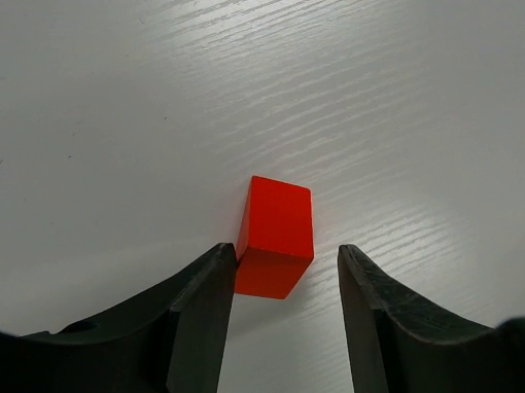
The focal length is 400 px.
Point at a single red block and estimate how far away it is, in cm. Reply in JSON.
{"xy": [274, 237], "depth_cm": 14.6}
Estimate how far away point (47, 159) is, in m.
0.14
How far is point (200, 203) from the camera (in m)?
0.16
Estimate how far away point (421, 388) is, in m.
0.05
